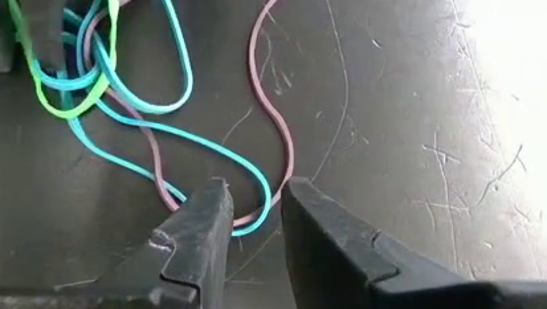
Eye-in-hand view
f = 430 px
- How far from the camera would you say the surface at (466, 135) is?
- 186 mm
- Is the surface at (466, 59) or the surface at (262, 57) the nearer one?
- The surface at (262, 57)
- Figure out whether the surface at (510, 135) or the surface at (96, 94) is nearer the camera.
- The surface at (96, 94)
- If you measured from the camera, would the surface at (440, 251) or the surface at (53, 179) be closer?
- The surface at (53, 179)
- Using depth, how far is the surface at (510, 135) from the surface at (466, 135)?
- 21 mm
